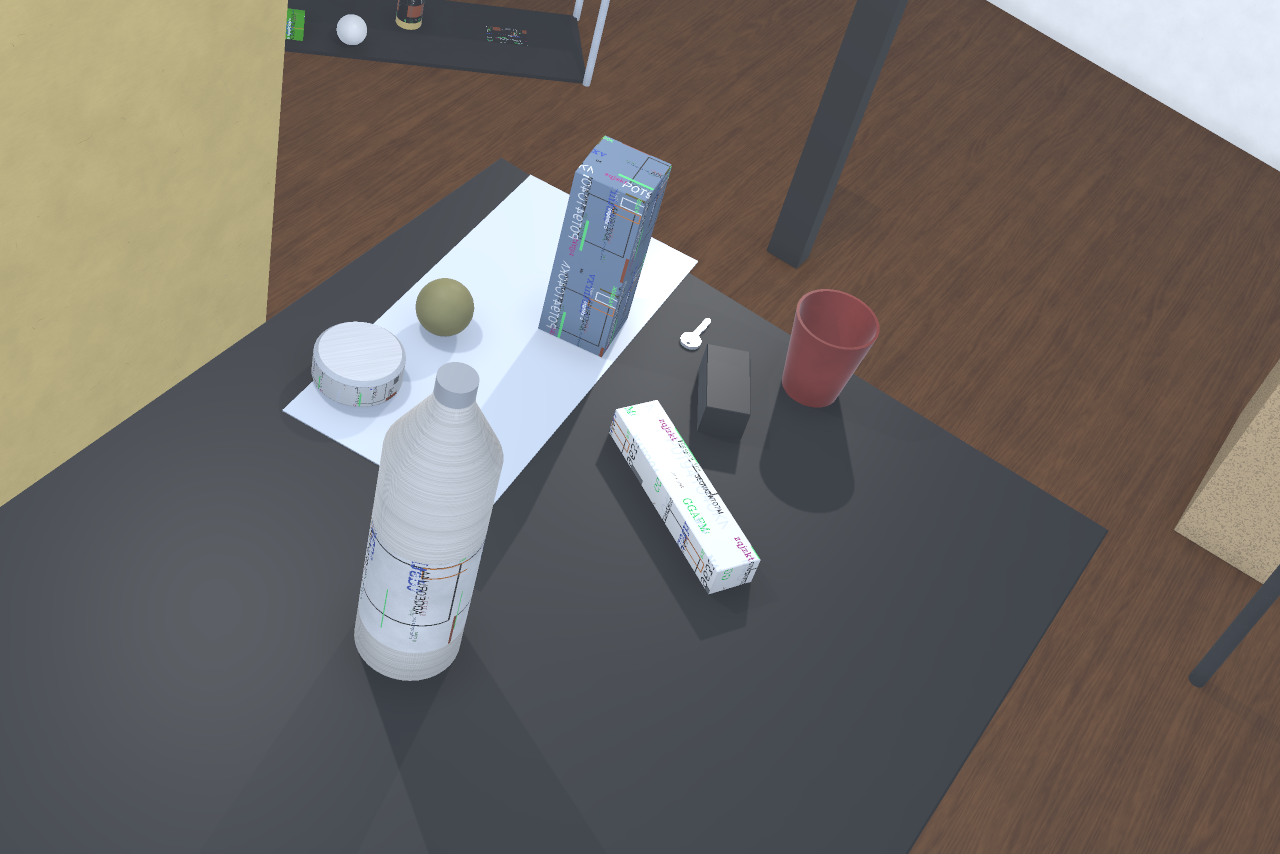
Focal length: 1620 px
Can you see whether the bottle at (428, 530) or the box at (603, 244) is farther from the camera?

The box, by depth.

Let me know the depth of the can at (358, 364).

Approximately 1.49m.

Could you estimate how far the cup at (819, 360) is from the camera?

Around 1.58m.

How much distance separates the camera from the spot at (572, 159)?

That's 3.17m.

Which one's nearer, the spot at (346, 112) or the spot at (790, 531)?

The spot at (790, 531).

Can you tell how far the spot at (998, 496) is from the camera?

Estimated at 1.60m.

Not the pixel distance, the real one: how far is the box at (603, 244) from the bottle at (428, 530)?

It's about 0.44m.

